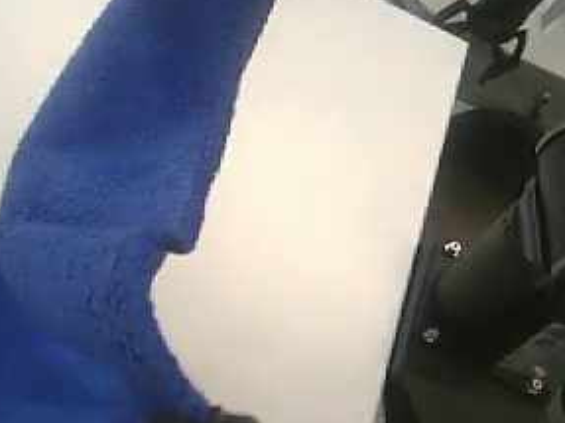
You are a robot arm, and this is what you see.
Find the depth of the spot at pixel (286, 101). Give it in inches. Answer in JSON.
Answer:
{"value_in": 27.0}
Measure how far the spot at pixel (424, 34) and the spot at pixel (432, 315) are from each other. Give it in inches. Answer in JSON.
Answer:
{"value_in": 10.6}
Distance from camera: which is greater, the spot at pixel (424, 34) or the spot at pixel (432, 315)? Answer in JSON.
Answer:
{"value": "spot at pixel (424, 34)"}
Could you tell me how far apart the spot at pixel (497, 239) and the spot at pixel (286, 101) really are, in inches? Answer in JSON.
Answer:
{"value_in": 7.5}
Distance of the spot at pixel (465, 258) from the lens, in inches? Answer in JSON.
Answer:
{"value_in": 23.6}
